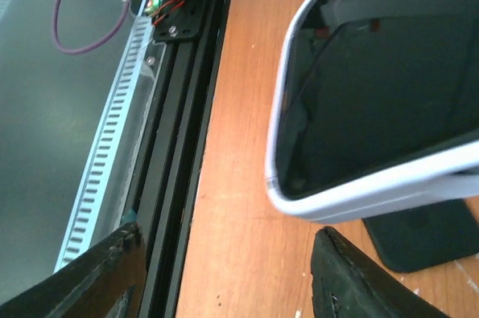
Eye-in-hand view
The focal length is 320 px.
[request] Is the black rail located at (182, 139) beyond where the jaws end up after a 10 centimetres advance along their pointing direction?
[reply] yes
[request] How far do I need to slide sideways to line up with the black rail located at (182, 139)?
[reply] Estimate: 5.5 centimetres to the left.
